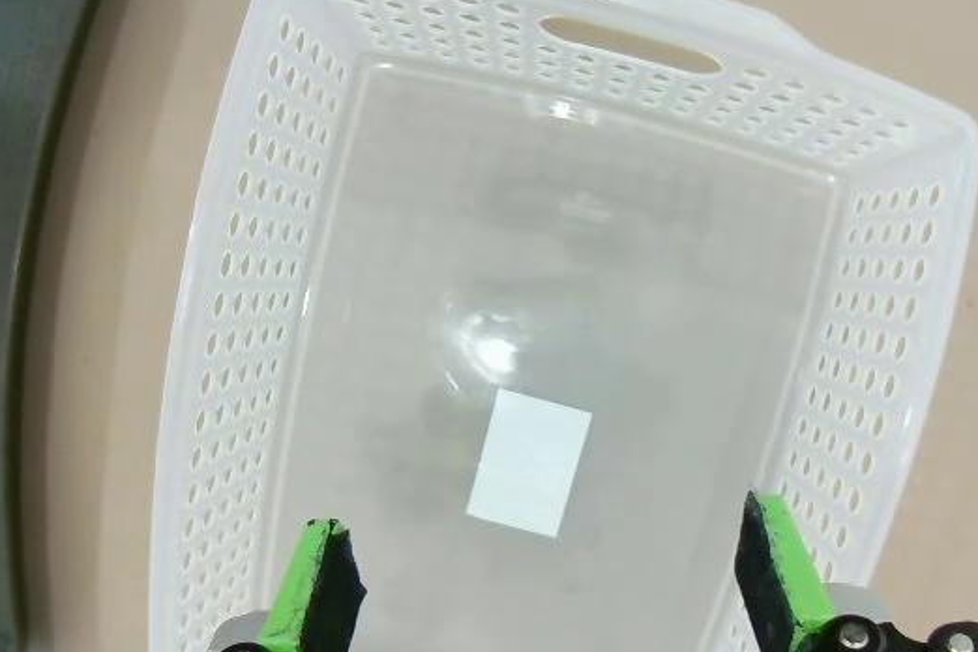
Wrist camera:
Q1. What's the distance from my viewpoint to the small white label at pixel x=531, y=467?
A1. 25.5 cm.

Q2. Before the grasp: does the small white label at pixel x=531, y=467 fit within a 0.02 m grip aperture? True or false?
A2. False.

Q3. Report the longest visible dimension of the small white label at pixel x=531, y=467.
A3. 5.1 cm.

